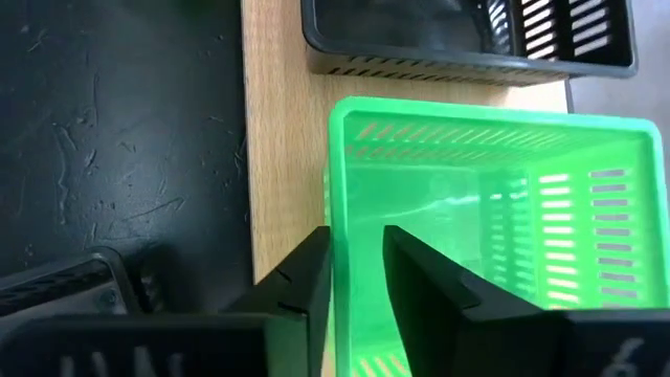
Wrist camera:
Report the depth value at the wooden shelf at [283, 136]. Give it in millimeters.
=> Approximately 157 mm
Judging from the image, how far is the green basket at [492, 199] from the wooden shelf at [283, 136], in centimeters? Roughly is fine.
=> Approximately 13 cm
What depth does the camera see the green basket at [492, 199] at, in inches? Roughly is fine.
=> Approximately 8 in
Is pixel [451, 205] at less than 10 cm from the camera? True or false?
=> False
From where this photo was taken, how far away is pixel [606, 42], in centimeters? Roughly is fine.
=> Approximately 16 cm
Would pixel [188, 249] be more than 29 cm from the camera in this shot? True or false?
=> False
